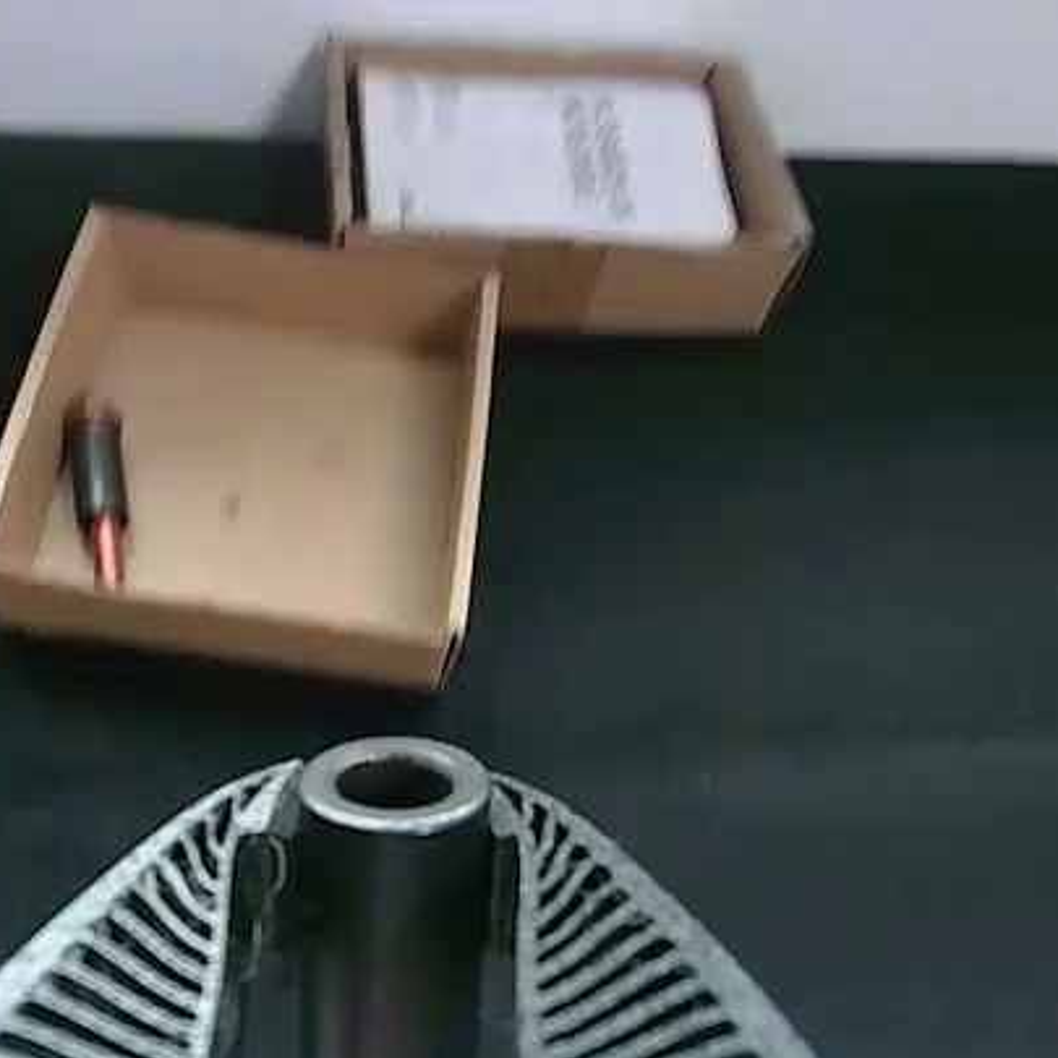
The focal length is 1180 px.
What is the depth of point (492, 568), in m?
0.442
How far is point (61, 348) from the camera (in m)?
0.424
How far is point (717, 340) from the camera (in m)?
0.516
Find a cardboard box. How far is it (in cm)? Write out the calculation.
Position in the image: (565, 286)
Opposite edges: (329, 179), (799, 199)
Size in pixels = sqrt((799 - 329)**2 + (199 - 179)**2) = 470 px
Actual size ~ 19.4 cm
Distance from the camera = focal length * actual size / size in pixels = 1180 * 19.4 / 470 = 48.7 cm
